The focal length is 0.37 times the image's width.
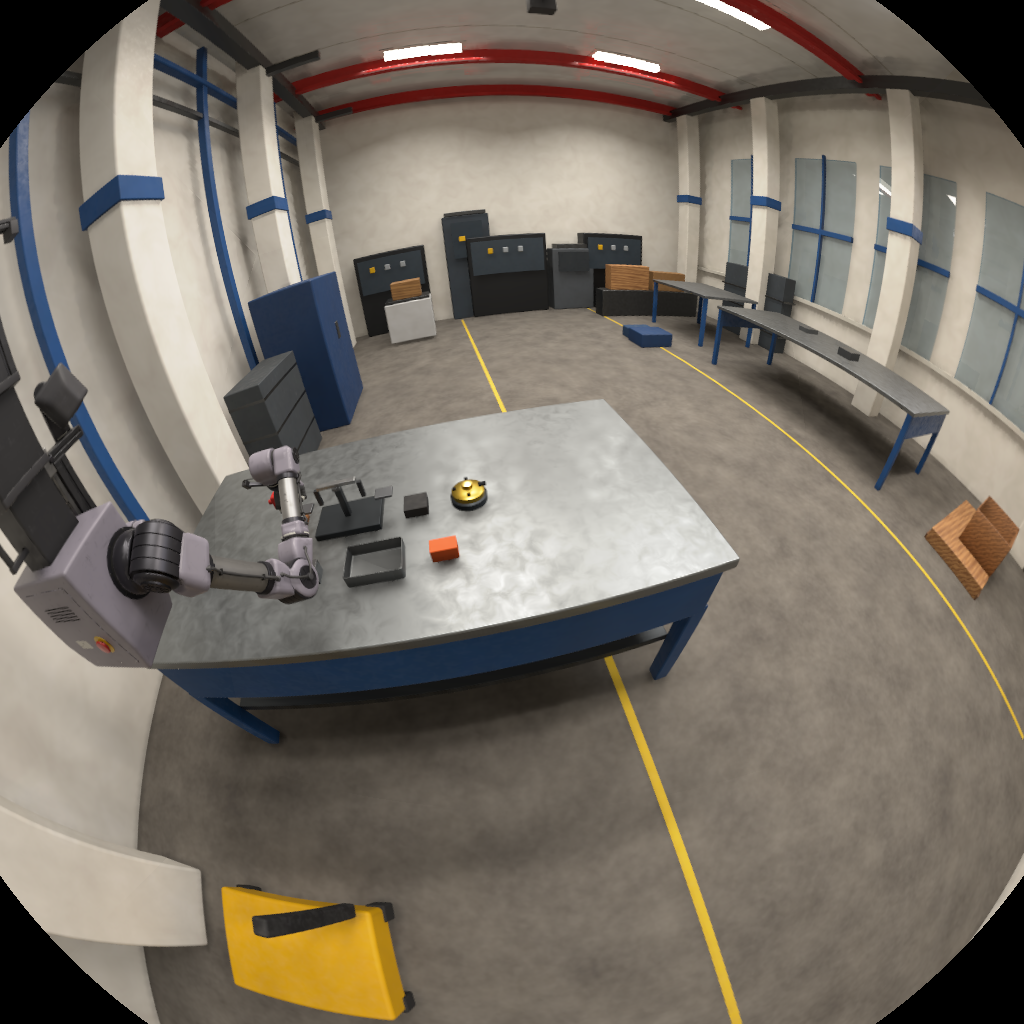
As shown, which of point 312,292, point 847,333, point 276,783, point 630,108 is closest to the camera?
point 276,783

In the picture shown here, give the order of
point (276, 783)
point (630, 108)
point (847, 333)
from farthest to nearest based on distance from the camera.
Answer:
point (630, 108)
point (847, 333)
point (276, 783)

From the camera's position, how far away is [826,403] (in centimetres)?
367.3

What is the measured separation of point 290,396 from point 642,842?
3820 mm

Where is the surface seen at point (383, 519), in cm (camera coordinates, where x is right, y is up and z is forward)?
(-43.1, -2.5, 122.2)

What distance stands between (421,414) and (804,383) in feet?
17.34

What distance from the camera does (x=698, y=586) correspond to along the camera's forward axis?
103.2 cm

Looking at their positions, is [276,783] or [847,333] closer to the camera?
[276,783]

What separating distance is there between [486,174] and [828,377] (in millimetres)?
7230

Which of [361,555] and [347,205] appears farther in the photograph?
[347,205]

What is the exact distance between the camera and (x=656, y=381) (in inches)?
158.59

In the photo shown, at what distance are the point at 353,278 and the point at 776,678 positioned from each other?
8577 mm

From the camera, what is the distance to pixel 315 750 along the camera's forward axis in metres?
1.35

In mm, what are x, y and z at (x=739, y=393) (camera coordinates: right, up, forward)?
(2704, 1408, 3790)

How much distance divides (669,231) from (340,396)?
815.6 centimetres

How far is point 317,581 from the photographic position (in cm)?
76.9

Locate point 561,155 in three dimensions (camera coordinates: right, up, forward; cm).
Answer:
(99.9, 719.5, 518.8)

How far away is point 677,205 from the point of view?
6.09 metres

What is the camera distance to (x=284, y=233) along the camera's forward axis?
3033 mm

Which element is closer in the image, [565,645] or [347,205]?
[565,645]

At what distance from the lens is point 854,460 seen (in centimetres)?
271.6

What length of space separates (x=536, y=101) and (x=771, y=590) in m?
8.95

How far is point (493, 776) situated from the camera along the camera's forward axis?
129.1 centimetres
